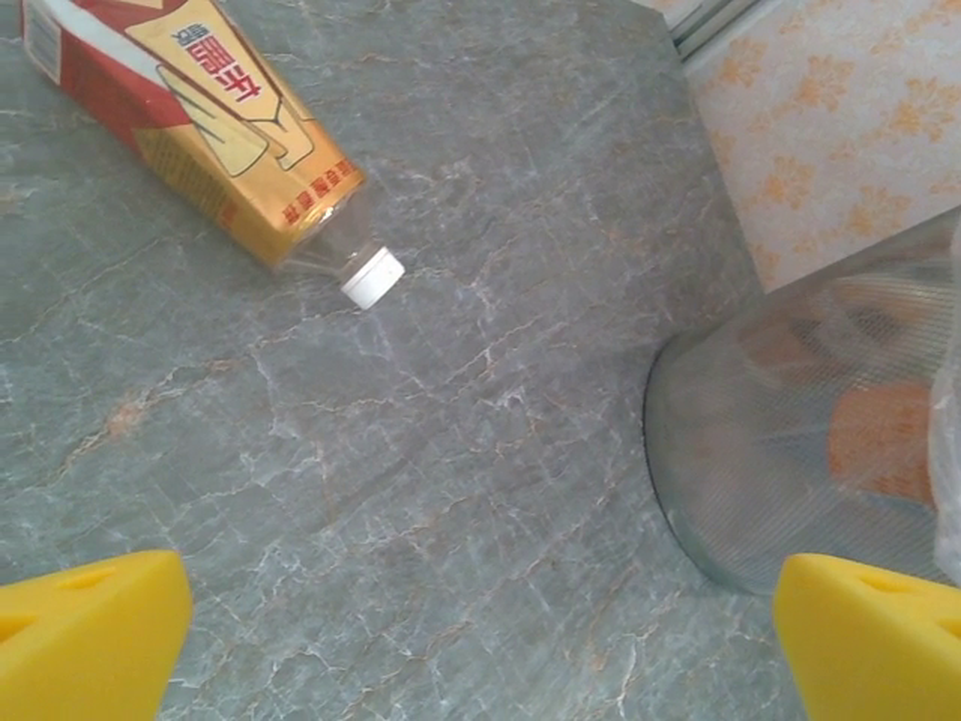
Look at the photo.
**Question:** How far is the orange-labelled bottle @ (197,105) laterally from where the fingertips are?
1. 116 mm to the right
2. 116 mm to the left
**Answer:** 2

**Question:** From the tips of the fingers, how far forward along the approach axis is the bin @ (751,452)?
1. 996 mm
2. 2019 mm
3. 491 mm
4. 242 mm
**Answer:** 4

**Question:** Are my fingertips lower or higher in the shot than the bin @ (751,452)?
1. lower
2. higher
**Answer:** 1

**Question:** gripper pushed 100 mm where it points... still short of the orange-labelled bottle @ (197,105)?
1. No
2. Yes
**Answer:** 2

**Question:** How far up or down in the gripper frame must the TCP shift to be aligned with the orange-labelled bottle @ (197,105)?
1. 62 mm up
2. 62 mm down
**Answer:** 1

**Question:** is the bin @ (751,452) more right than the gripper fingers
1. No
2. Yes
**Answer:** 2

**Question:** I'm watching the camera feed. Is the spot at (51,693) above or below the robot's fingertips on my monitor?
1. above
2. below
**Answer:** 2

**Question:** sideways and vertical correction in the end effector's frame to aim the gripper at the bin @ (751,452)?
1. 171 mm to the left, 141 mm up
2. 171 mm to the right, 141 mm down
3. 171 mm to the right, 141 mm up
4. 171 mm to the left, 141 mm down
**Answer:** 2

